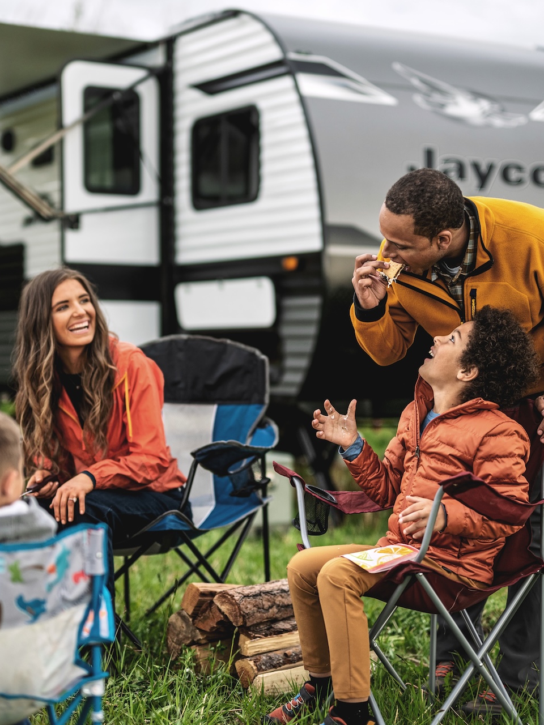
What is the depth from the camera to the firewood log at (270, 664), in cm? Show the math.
Edges: (238, 676), (300, 646)
Real span parallel to the image plane ~ 19.1 cm
Span in pixels = sqrt((300 - 238)**2 + (676 - 646)**2) = 69 px
Focal length ~ 1010 px
Distance from the camera = focal length * real span / span in pixels = 1010 * 19.1 / 69 = 279.6 cm
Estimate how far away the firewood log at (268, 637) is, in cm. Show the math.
Edges: (238, 643), (297, 630)
Real span parallel to the image plane ~ 17.2 cm
Span in pixels = sqrt((297 - 238)**2 + (643 - 630)**2) = 60 px
Distance from the camera = focal length * real span / span in pixels = 1010 * 17.2 / 60 = 289.5 cm
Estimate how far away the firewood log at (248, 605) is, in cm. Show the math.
Edges: (213, 602), (288, 587)
Real span parallel to the image plane ~ 22.0 cm
Span in pixels = sqrt((288 - 213)**2 + (602 - 587)**2) = 76 px
Distance from the camera = focal length * real span / span in pixels = 1010 * 22.0 / 76 = 292.4 cm
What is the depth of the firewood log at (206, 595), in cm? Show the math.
Edges: (193, 618), (240, 584)
Real span parallel to the image plane ~ 17.3 cm
Span in pixels = sqrt((240 - 193)**2 + (618 - 584)**2) = 58 px
Distance from the camera = focal length * real span / span in pixels = 1010 * 17.3 / 58 = 301.3 cm
